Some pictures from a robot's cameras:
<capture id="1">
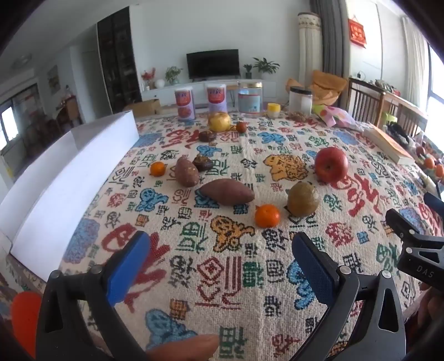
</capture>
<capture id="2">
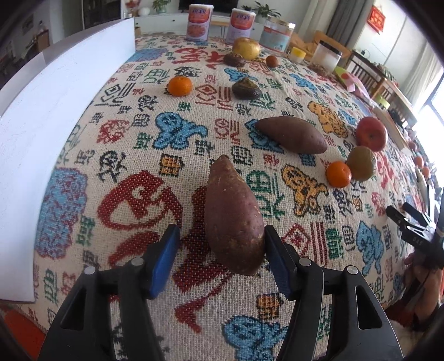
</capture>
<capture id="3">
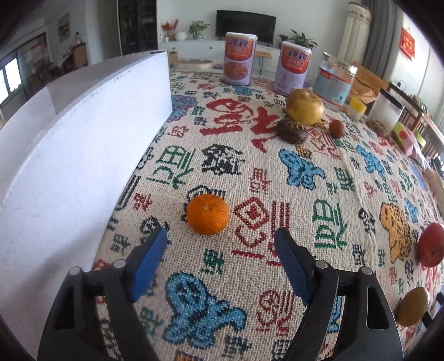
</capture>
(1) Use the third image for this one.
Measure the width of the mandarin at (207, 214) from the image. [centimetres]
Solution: 3.3 centimetres
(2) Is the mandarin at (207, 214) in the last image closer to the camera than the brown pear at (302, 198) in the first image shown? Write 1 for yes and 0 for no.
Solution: 1
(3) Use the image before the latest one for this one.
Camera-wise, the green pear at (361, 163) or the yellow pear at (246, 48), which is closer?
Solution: the green pear
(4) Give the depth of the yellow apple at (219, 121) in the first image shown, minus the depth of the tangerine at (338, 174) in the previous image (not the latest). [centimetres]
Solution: 28.3 centimetres
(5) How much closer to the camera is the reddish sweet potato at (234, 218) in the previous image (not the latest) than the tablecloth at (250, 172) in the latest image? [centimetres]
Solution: 7.8 centimetres
